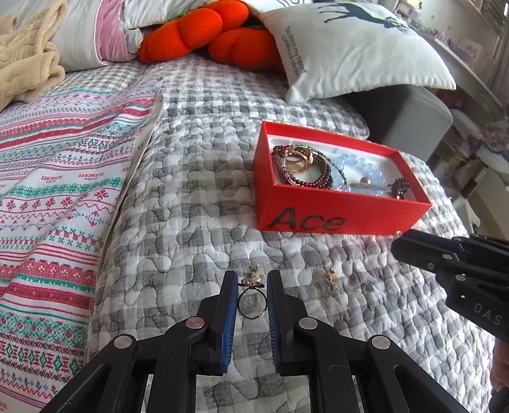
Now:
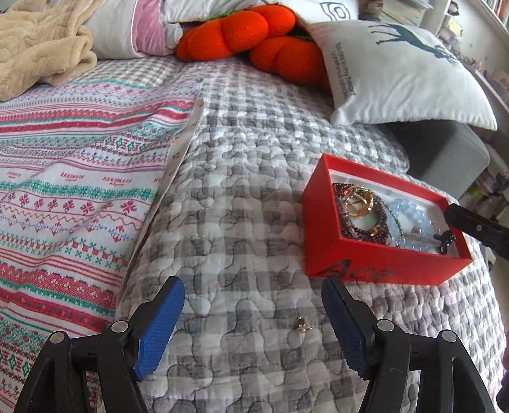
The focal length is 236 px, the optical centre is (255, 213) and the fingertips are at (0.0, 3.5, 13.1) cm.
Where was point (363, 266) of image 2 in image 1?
[309, 214]
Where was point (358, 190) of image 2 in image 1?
[296, 147]
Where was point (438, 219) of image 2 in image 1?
[391, 171]
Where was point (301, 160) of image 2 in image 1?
[252, 135]
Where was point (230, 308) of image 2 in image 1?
[187, 262]
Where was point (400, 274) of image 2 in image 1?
[353, 222]
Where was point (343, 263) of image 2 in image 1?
[287, 212]
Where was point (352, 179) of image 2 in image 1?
[295, 141]
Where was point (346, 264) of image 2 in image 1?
[292, 213]
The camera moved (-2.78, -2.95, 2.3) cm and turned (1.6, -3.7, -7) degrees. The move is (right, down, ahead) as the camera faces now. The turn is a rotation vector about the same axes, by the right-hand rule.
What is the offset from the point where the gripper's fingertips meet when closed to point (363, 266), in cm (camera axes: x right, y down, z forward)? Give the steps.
In image 1: (309, 214)
Lens distortion: too large to triangulate
Depth by eye ≈ 16.9 cm
Right of the camera ≈ 8.5 cm
Down from the camera ≈ 4.2 cm
From the fingertips = (right, down, depth) − fingertips = (8.5, 4.2, 16.9) − (0.0, 3.5, 13.1) = (8.5, 0.7, 3.8) cm
If I closed now, would that point be between the fingertips? no
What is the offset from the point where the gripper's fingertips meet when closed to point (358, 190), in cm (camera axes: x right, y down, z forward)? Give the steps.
In image 1: (296, 147)
Lens distortion: too large to triangulate
Depth by eye ≈ 18.6 cm
Right of the camera ≈ 8.7 cm
Down from the camera ≈ -2.0 cm
From the fingertips = (right, down, depth) − fingertips = (8.7, -2.0, 18.6) − (0.0, 3.5, 13.1) = (8.7, -5.5, 5.5) cm
If I closed now, would that point be between the fingertips? no
